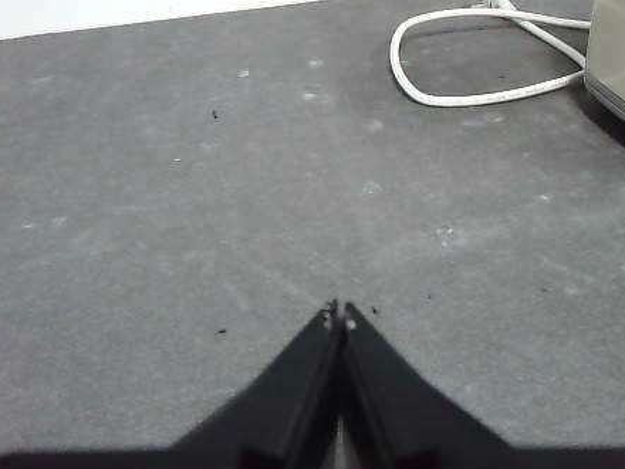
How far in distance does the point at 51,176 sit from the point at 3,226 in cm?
5.9

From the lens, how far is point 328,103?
20.14 inches

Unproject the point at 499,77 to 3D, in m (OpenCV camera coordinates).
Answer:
(0.154, -0.130, 0.521)

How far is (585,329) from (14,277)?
294 millimetres

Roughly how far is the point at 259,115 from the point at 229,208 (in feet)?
0.429

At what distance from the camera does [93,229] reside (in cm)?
39.3

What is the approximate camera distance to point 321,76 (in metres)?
0.558

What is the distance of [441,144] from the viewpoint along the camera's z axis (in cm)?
43.9

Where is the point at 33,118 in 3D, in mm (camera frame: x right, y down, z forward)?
(-229, -96, 537)

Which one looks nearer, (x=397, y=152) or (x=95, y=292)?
(x=95, y=292)

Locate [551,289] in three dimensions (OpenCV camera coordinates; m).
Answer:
(0.116, 0.027, 0.312)

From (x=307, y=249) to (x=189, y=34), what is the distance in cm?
41.6

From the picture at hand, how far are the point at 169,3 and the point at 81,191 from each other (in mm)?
380

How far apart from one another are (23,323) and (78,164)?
16.5 centimetres

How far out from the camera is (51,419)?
0.281 metres

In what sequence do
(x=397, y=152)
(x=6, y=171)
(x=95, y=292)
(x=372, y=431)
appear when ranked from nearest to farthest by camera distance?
(x=372, y=431)
(x=95, y=292)
(x=397, y=152)
(x=6, y=171)

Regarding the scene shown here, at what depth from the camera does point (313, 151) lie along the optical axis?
44.9 centimetres

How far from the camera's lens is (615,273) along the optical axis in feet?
1.037

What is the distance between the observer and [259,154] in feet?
1.484

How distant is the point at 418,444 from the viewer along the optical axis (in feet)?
0.263

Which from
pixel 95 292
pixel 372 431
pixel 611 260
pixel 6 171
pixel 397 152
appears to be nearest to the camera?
pixel 372 431

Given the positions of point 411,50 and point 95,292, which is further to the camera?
point 411,50
